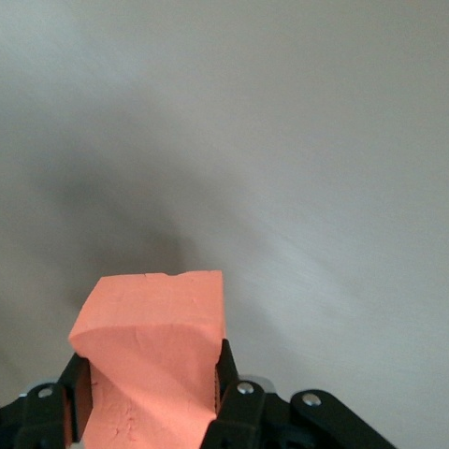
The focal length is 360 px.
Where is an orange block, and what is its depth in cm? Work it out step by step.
Location: (149, 331)
Opposite edges: (89, 360), (217, 360)
Size in the image = 217 − 89 = 128 px
Actual size ≈ 4.8 cm
Distance from the camera = focal length × actual size ÷ size in the image = 360 × 4.8 ÷ 128 = 13.5 cm
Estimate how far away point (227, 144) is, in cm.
25.1
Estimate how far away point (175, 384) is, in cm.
13.5
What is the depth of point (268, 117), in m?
0.247
